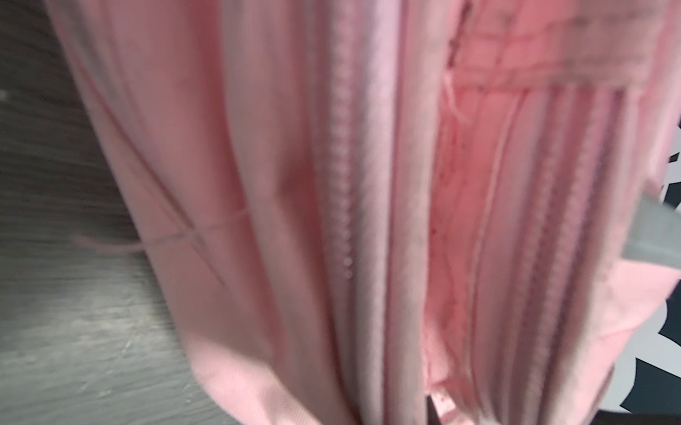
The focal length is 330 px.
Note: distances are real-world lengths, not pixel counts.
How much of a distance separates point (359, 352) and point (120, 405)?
4.25 inches

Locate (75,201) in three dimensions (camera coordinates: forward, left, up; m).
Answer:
(0.106, 0.074, 0.003)

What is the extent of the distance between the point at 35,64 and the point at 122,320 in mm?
73

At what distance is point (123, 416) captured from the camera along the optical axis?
0.128 metres

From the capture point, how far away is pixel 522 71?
1.91 inches

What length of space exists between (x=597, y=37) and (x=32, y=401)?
0.536ft

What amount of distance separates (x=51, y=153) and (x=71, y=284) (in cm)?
3.6

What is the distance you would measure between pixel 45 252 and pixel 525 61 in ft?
0.419

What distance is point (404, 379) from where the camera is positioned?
65 mm

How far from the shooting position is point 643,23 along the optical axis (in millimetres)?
41

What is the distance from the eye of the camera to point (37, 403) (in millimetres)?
111

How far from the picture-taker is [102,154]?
10.6 cm

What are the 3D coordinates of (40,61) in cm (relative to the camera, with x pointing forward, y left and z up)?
(9.4, 7.2, 3.4)

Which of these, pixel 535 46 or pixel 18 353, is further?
pixel 18 353

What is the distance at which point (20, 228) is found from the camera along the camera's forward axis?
10.0 centimetres

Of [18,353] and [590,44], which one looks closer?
[590,44]

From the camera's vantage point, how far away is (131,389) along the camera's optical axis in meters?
0.128

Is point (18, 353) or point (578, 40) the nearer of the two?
point (578, 40)

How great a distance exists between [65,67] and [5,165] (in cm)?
2.7

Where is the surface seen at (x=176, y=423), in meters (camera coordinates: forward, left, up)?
(0.143, 0.065, -0.081)

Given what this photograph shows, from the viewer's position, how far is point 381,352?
65 mm
